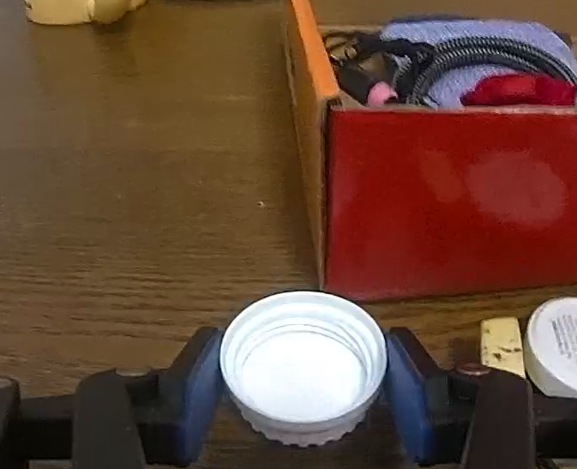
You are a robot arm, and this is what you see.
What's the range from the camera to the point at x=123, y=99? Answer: Around 12.4 inches
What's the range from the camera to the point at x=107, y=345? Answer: Around 7.5 inches
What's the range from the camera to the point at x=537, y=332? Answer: Around 6.6 inches
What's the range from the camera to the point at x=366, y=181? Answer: Around 6.6 inches
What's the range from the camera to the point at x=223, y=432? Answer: Around 6.6 inches
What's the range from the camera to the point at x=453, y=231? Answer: Around 7.2 inches
